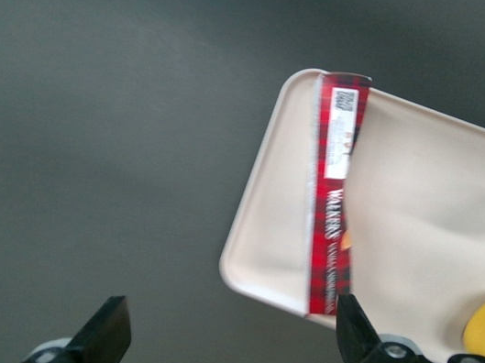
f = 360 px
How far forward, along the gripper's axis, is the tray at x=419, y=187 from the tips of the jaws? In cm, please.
22.7
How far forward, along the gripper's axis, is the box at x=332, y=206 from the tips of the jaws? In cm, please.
19.9
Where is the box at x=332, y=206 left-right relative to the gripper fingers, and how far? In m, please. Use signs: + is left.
-0.090
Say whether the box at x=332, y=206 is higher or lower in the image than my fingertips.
higher
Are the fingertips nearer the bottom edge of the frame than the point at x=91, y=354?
no
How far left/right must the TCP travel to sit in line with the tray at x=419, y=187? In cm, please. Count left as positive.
-19.1
